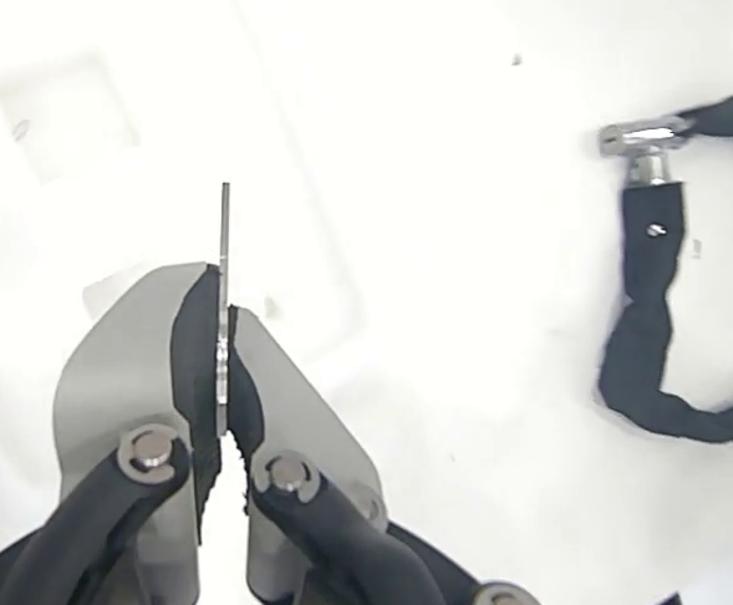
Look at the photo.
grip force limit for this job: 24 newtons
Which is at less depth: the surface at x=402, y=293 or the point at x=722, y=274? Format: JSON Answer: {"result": "surface at x=402, y=293"}
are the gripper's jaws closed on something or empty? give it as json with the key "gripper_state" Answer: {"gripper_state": "closed on something"}
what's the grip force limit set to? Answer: 24 newtons
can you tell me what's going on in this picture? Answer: a grey and black gripper is holding a thin silver piece of metal upright over a white surface, with a black fabric-covered loop with a metal end off to the right.
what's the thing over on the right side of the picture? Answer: a black fabric-covered chain lock
